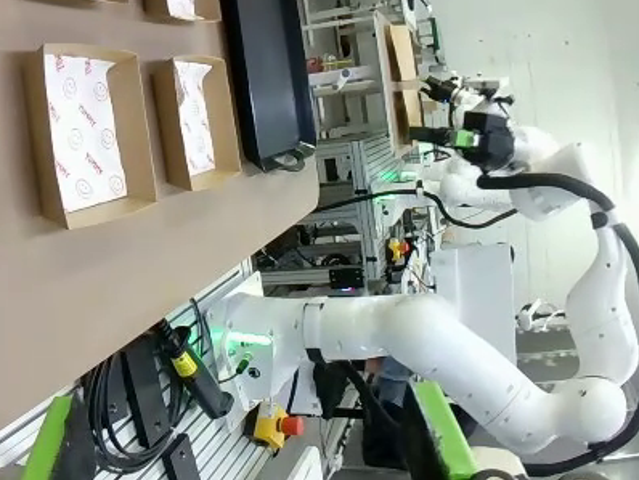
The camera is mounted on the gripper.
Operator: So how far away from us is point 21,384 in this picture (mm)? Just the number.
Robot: 381
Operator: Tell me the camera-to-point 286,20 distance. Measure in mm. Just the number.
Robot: 976
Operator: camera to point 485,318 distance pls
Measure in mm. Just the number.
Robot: 2568
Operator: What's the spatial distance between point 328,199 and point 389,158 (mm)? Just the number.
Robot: 442
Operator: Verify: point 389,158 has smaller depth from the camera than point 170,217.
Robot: no
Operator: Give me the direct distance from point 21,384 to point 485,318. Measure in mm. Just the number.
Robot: 2409
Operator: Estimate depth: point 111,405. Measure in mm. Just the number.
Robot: 678
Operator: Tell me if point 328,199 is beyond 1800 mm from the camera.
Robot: yes
